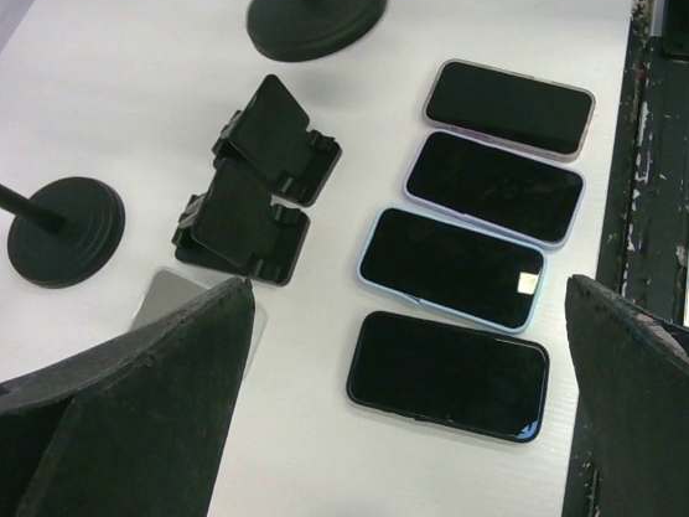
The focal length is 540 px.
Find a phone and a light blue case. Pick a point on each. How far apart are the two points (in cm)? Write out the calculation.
Phone: pixel (457, 377), depth ~ 41.2 cm
Light blue case: pixel (399, 294), depth ~ 44.2 cm
Offset in the image plane ~ 7.5 cm
Depth offset = 44.2 - 41.2 = 3.0 cm
Total distance = sqrt(offset in the image plane**2 + depth offset**2) = sqrt(7.5**2 + 3.0**2) = 8.1 cm
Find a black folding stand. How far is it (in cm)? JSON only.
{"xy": [67, 226], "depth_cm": 50.2}
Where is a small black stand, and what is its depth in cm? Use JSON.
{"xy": [286, 154], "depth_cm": 47.1}
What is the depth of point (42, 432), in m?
0.06
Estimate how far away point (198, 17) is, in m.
0.61
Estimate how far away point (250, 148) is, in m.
0.43
